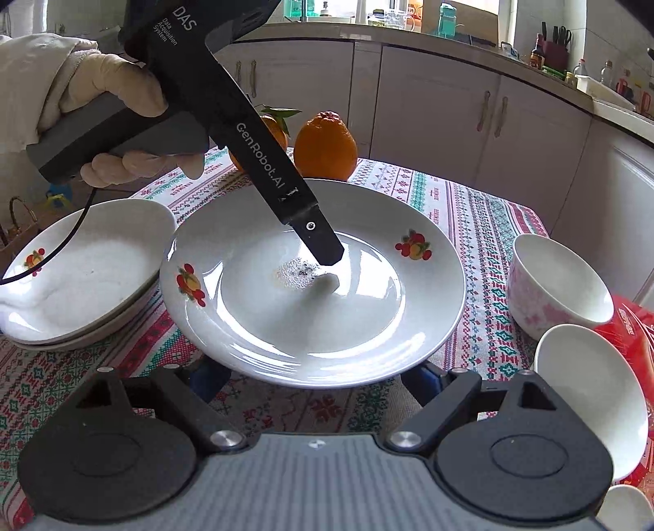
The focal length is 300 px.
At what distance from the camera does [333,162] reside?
1.111 feet

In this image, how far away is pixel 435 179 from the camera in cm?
42.9

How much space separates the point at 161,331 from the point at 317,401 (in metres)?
0.117

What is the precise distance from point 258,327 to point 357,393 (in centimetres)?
7.0

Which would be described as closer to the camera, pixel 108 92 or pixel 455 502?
pixel 455 502

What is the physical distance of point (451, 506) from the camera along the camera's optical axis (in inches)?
1.44

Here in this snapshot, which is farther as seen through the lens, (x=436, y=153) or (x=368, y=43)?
(x=436, y=153)

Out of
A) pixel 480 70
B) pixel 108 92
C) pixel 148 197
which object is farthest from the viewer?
pixel 480 70

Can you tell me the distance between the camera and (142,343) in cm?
18.0

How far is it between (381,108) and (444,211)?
682 mm

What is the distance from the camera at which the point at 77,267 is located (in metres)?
0.219

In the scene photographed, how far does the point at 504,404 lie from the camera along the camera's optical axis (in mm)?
66

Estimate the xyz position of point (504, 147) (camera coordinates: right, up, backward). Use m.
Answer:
(0.615, 0.436, -0.789)

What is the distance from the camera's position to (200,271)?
0.540 feet

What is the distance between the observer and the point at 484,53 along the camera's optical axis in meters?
0.599

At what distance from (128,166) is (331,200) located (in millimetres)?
138

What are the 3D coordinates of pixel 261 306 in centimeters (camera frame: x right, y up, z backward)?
(-2.9, -1.4, -16.2)

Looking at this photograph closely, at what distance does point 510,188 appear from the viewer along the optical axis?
86.6 centimetres

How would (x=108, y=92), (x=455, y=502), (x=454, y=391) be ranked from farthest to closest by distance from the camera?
1. (x=108, y=92)
2. (x=454, y=391)
3. (x=455, y=502)

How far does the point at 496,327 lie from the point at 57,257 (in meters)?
0.399

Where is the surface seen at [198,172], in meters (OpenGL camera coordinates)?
(-0.073, 0.067, -0.170)

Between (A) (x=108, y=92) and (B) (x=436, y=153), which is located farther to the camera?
(B) (x=436, y=153)

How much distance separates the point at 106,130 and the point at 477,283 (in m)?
0.307
